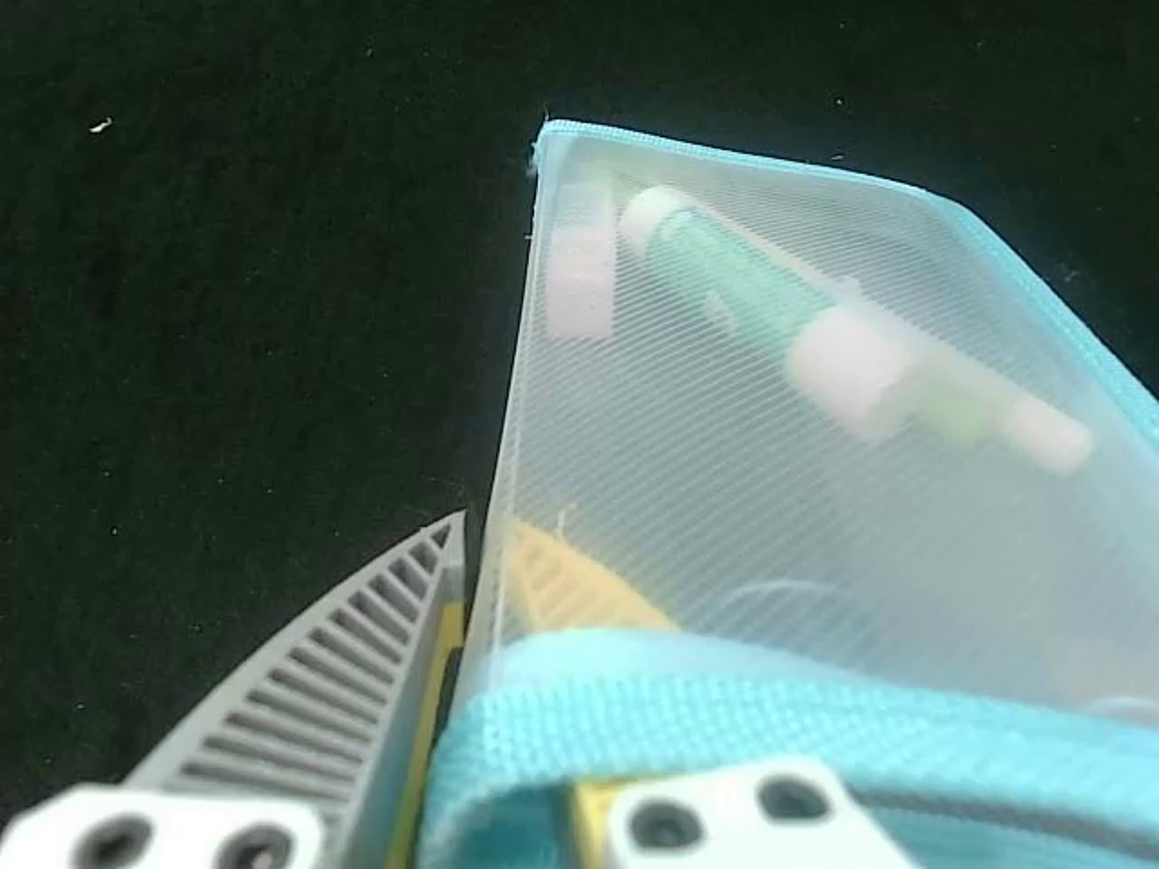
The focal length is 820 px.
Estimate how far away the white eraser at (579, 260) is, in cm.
27.3
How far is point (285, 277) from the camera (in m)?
0.281
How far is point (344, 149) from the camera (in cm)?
29.4
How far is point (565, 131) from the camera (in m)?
0.309
